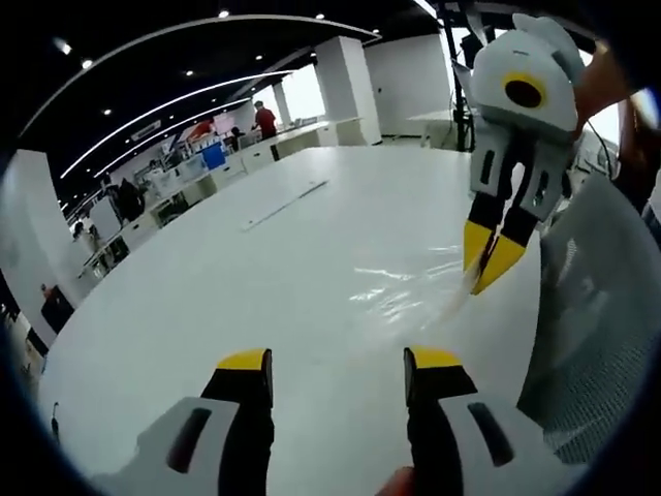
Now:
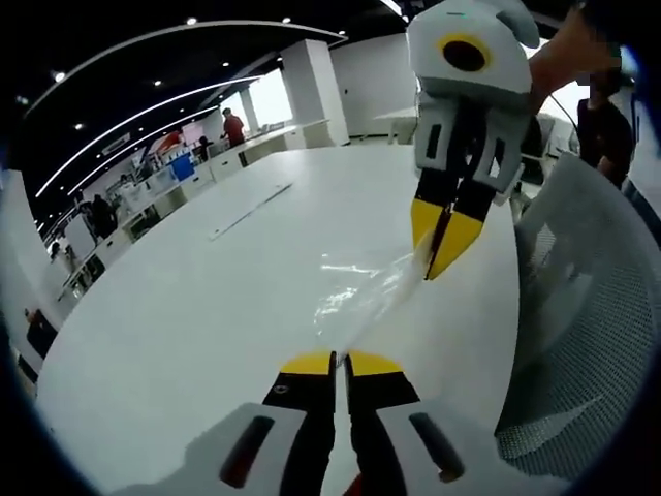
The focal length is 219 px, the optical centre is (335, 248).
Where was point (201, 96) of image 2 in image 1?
[234, 87]
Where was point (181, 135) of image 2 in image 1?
[212, 125]
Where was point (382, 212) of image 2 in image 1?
[415, 217]
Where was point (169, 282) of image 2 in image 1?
[198, 270]
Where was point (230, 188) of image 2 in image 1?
[263, 181]
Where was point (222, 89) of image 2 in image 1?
[255, 81]
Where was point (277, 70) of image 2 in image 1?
[310, 66]
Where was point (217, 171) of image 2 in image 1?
[248, 162]
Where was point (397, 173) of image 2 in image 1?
[430, 178]
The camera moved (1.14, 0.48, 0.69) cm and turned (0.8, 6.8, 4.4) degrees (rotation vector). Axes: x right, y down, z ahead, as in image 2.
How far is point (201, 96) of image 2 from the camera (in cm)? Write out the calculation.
Match in image 1: (234, 87)
Lens distortion: too large to triangulate
Depth by eye ≈ 425.9 cm
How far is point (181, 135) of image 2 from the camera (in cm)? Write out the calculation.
Match in image 1: (212, 125)
Lens distortion: too large to triangulate
Depth by eye ≈ 458.6 cm
